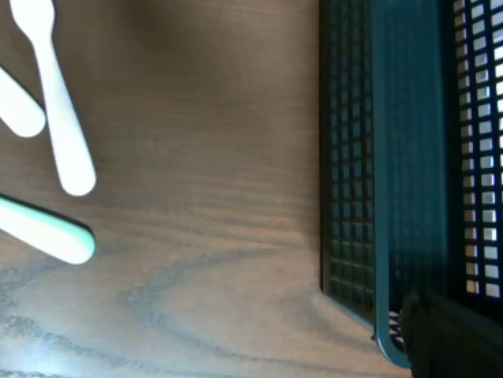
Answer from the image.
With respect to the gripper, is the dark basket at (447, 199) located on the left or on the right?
To grasp the dark basket at (447, 199), the jaws have to slide right.

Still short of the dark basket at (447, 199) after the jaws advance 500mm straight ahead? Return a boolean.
False

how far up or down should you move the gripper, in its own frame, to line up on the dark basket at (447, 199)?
In the tool frame, the vertical correction needed to align with the dark basket at (447, 199) is 99mm down.

